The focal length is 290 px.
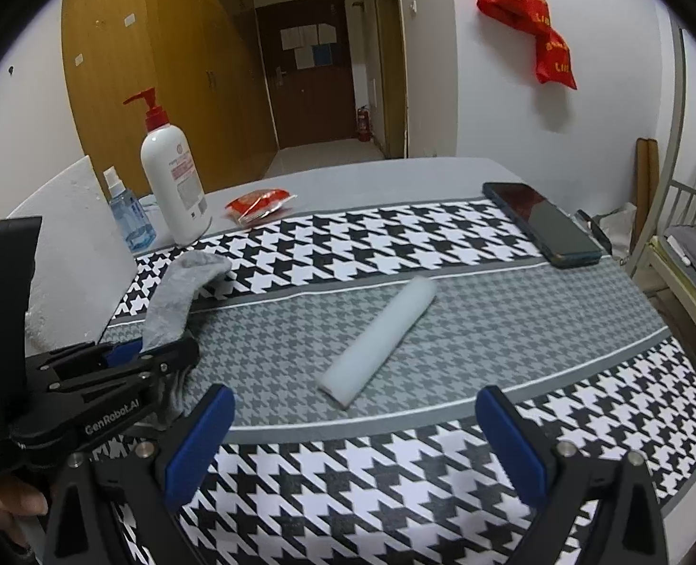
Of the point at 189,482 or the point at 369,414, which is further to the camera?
the point at 369,414

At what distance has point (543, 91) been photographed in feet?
2.913

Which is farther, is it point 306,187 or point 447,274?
point 306,187

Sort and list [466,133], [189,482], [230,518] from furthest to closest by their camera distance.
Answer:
1. [466,133]
2. [230,518]
3. [189,482]

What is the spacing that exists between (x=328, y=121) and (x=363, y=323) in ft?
12.245

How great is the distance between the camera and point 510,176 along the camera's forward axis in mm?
380

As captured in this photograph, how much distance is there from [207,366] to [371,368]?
11.4cm

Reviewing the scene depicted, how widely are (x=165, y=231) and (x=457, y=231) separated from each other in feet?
1.259

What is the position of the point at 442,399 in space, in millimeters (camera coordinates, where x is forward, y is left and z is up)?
(146, -52, -64)

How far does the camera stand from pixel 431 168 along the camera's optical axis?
1.324 feet

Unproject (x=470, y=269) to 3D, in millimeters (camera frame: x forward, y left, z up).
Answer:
(226, -101, 12)

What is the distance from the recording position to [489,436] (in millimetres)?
88

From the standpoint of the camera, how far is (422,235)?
0.268 meters

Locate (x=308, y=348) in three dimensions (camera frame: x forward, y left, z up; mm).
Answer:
(184, 25, -42)

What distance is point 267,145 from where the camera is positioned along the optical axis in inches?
115.34

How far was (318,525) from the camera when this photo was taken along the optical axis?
10.1 cm

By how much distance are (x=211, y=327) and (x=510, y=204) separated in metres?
0.322

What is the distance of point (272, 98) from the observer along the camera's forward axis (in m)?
3.006

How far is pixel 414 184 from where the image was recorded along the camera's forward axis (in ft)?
1.177

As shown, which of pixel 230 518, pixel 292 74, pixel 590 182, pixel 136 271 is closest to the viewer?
pixel 230 518

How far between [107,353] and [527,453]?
228 mm

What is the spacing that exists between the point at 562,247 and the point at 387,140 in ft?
8.741

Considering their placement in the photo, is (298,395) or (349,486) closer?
(349,486)
